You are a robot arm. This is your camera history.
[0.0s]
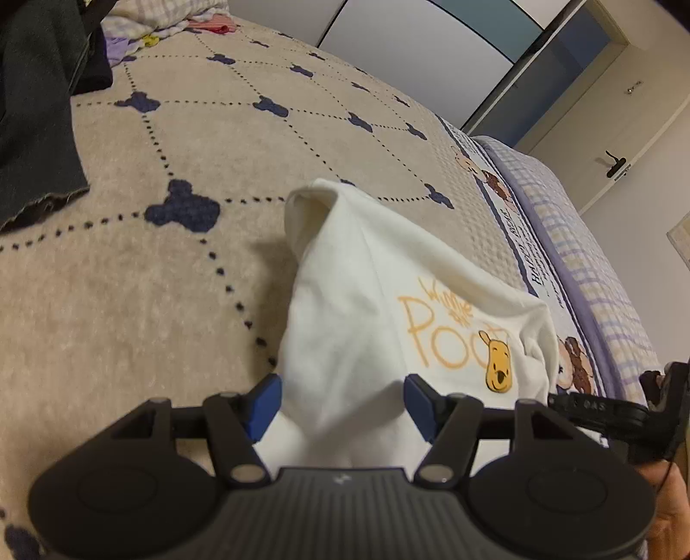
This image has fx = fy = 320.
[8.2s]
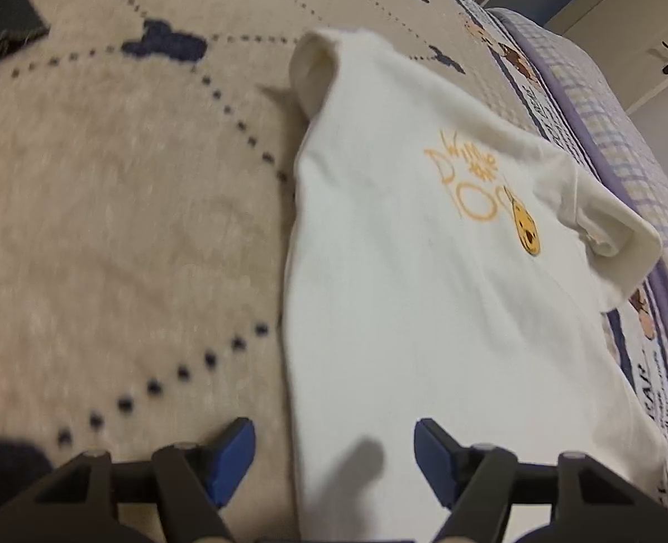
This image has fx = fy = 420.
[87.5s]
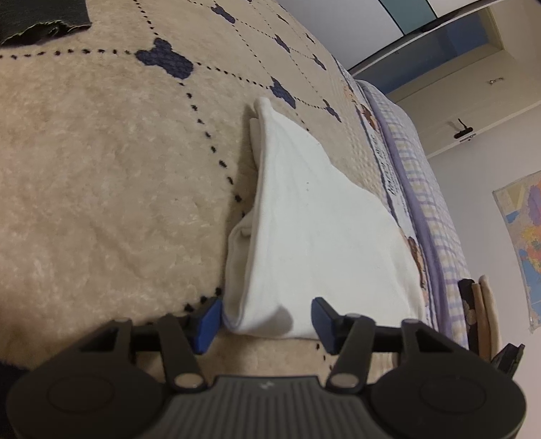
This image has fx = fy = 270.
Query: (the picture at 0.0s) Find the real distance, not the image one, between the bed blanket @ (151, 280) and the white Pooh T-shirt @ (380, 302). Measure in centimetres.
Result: 14.5 centimetres
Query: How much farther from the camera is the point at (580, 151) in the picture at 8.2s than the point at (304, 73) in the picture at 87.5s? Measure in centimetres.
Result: 15.5 centimetres
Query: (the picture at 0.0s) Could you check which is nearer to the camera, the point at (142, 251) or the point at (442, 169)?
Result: The point at (142, 251)
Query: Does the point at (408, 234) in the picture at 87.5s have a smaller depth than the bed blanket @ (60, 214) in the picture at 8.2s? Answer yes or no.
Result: No
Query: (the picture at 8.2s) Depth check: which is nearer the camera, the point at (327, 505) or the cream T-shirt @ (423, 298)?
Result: The point at (327, 505)
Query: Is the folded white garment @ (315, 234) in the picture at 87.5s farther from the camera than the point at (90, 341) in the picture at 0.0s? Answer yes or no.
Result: Yes
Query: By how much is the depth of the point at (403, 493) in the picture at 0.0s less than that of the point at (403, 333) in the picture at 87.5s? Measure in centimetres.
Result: 2.7 centimetres
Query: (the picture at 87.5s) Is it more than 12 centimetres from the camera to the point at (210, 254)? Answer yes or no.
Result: Yes
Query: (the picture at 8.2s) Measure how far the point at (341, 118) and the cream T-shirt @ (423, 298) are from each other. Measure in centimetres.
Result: 11.4 centimetres
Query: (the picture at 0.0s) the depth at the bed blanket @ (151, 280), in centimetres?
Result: 18.3 centimetres
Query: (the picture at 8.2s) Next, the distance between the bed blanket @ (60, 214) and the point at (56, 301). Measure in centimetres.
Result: 4.2 centimetres
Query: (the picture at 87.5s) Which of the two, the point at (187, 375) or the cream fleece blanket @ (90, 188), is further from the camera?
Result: The cream fleece blanket @ (90, 188)
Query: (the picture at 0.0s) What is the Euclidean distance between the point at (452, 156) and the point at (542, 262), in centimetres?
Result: 34.6 centimetres
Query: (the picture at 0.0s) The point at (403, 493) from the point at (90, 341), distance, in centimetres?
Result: 18.0 centimetres
